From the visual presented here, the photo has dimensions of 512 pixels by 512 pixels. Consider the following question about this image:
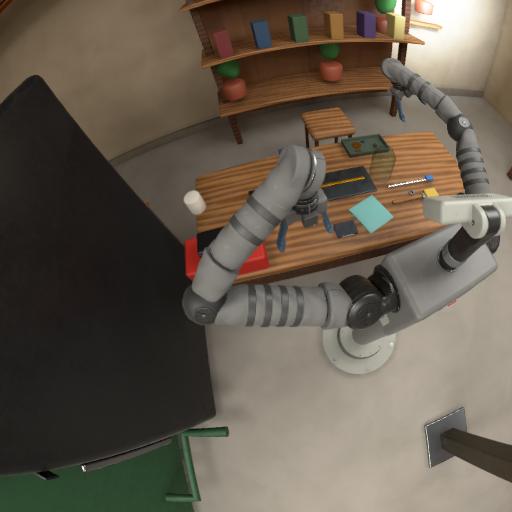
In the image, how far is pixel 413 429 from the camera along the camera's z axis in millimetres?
1236

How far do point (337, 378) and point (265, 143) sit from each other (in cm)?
242.5

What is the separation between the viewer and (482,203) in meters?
0.33

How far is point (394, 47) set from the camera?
6.788 feet

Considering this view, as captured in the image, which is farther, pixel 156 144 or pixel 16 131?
pixel 156 144

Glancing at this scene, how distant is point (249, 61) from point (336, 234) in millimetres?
2197

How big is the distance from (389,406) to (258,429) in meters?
0.93

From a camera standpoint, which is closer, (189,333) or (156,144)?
(189,333)

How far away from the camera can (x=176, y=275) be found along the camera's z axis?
1.58 m

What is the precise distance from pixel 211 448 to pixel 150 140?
354.4cm

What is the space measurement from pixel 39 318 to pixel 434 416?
7.397ft

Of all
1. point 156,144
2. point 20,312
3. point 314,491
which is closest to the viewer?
point 20,312

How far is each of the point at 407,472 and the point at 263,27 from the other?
11.478 feet

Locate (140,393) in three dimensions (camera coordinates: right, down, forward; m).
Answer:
(-0.487, 0.579, 0.877)

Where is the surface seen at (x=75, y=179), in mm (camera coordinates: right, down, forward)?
(-708, -300, 782)

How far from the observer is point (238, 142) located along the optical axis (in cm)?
268.8

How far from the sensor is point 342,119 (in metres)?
1.69

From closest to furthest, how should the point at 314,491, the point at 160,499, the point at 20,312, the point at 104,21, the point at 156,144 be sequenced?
the point at 20,312 → the point at 160,499 → the point at 314,491 → the point at 104,21 → the point at 156,144

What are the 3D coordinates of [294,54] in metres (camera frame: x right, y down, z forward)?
(0.404, -2.112, 2.035)

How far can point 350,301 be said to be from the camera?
1.727 feet

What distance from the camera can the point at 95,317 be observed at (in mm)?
771

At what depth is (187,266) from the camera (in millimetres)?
1026

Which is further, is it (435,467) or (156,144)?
(156,144)
